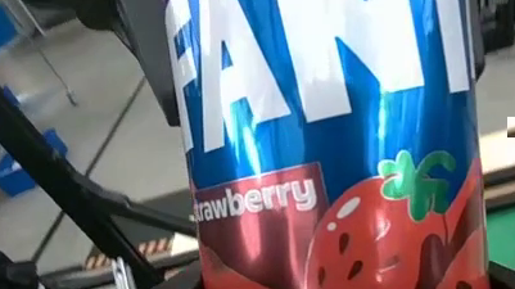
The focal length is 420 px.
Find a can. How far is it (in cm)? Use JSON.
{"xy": [322, 64], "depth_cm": 7.1}
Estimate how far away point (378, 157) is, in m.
0.073
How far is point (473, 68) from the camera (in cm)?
8.4
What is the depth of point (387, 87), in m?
0.072
